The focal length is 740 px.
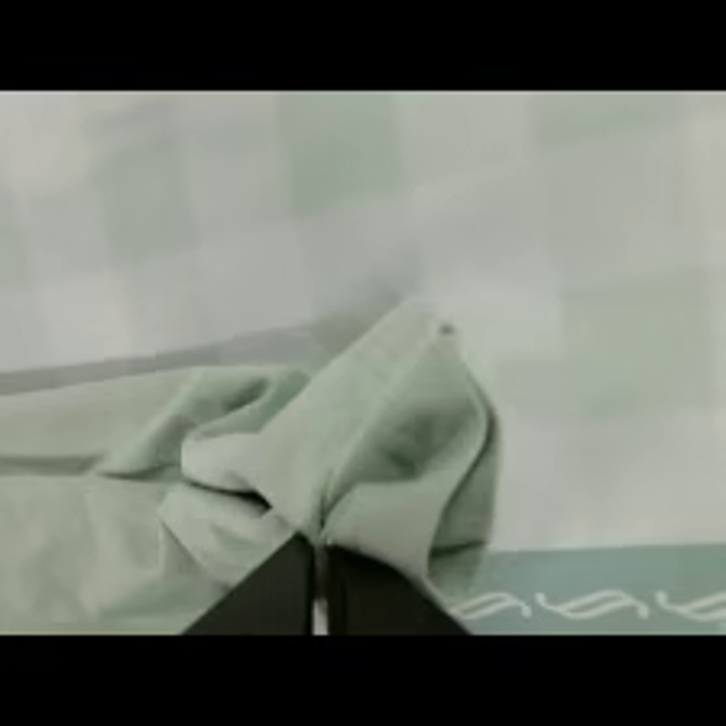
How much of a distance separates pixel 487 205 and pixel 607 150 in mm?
36

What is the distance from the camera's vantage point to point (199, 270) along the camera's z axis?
27.5 cm

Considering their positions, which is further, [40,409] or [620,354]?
[40,409]

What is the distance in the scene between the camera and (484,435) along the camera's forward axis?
0.786 feet

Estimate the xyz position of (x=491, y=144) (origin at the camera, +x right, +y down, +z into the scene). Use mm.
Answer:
(53, -79, 226)

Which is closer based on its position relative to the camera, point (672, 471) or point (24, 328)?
point (672, 471)

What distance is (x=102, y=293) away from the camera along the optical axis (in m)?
0.294

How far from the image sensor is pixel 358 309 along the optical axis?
0.830 feet

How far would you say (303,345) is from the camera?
264 millimetres

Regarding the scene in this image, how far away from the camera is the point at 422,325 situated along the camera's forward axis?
242 mm

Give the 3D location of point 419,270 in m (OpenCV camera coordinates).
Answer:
(0.034, -0.043, 0.242)

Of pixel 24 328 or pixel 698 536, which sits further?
pixel 24 328

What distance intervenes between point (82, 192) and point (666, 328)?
213mm

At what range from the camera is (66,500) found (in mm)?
299

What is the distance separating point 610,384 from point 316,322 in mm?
99

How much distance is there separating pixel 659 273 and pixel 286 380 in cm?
12.3

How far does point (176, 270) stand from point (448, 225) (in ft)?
0.341

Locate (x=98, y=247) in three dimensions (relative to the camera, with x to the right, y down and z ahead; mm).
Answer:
(-84, -61, 290)

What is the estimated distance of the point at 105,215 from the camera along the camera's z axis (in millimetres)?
286

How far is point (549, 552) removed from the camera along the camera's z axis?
242mm

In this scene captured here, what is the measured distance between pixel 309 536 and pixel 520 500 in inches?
3.55
